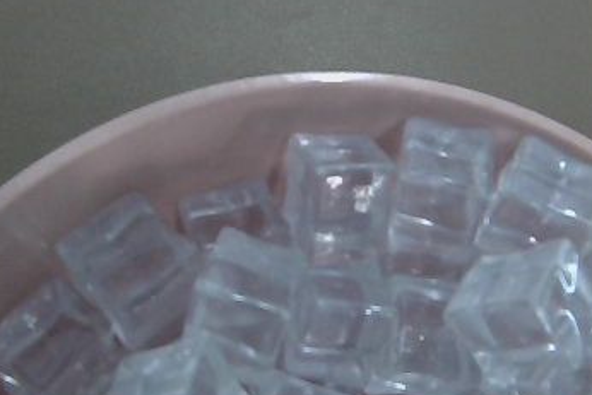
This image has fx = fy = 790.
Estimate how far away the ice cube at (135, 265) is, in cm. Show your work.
True size ≈ 2.9 cm
Edges: (95, 216), (180, 319)
Apparent size = √((180 − 95)² + (319 − 216)²) = 134 px
Depth = focal length × true size ÷ apparent size = 790 × 2.9 ÷ 134 = 17.1 cm
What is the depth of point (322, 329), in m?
0.171
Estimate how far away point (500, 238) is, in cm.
17.7
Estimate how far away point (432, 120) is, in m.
0.177
